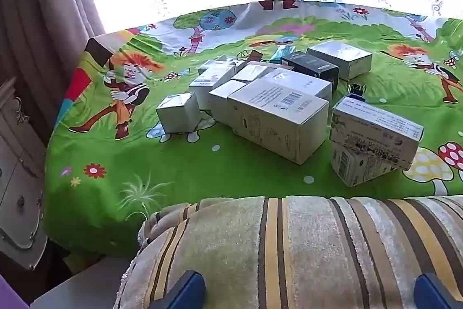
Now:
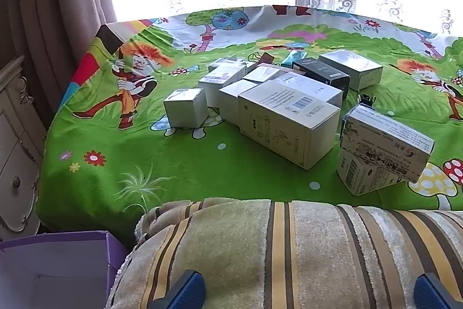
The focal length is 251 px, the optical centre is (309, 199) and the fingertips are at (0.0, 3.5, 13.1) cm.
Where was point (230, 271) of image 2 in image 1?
[225, 263]
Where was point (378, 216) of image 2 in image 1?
[370, 207]
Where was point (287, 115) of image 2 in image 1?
[275, 112]
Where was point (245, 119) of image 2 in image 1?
[236, 119]
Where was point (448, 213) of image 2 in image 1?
[442, 199]
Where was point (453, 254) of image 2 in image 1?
[447, 241]
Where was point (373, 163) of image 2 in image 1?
[364, 154]
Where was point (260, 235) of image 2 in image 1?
[254, 230]
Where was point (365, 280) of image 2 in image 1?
[357, 271]
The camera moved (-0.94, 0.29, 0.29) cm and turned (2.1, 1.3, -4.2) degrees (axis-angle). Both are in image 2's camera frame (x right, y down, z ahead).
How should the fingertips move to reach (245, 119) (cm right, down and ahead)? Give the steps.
Same point in image 1: (236, 119)
Lens distortion: small
Corrected for the turn = (236, 119) rotated by (-2.1, -1.3, 4.2) degrees = (236, 123)
Disparity in x = 236 - 245 = -9 px, too small to triangulate
Depth ~ 25.2 cm
Right of the camera ~ -6.8 cm
Down from the camera ~ -8.6 cm
Offset = (right, down, depth) - fingertips = (-6.8, -8.6, 25.2) - (0.0, 3.5, 13.1) = (-6.8, -12.1, 12.1) cm
Would the fingertips close on that exact spot? no
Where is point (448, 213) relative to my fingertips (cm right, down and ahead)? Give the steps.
Same point in image 1: (442, 199)
Lens distortion: too large to triangulate
Depth ~ 17.1 cm
Right of the camera ~ 10.7 cm
Down from the camera ~ 1.0 cm
Offset = (right, down, depth) - fingertips = (10.7, 1.0, 17.1) - (0.0, 3.5, 13.1) = (10.7, -2.5, 4.0) cm
Would the fingertips close on that exact spot? no
